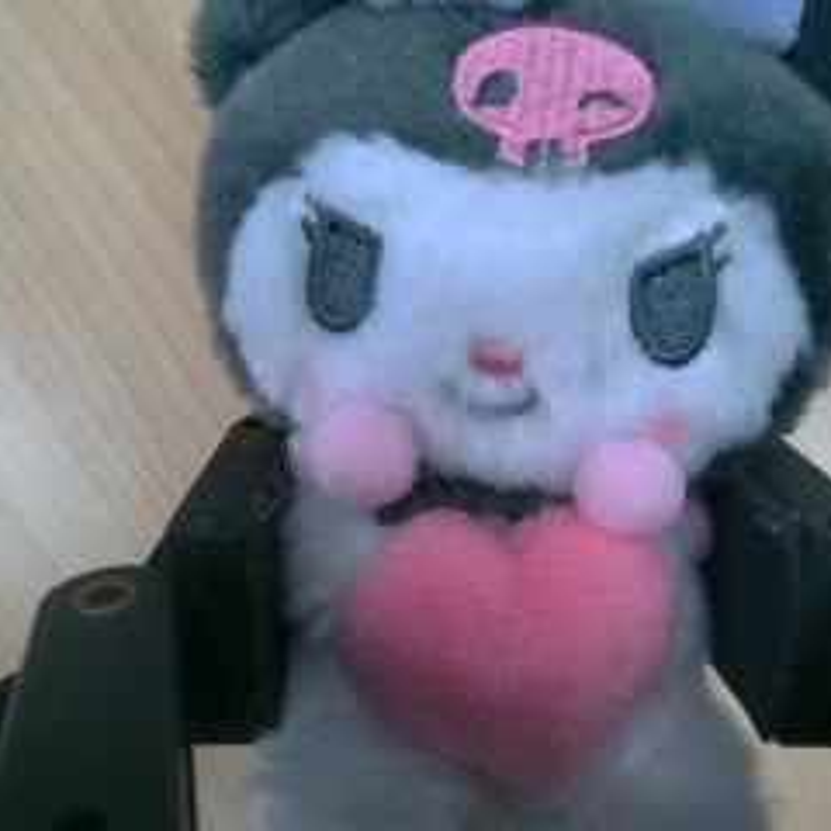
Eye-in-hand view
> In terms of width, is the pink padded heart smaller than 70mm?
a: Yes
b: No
a: Yes
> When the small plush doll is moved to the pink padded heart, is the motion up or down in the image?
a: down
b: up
a: down
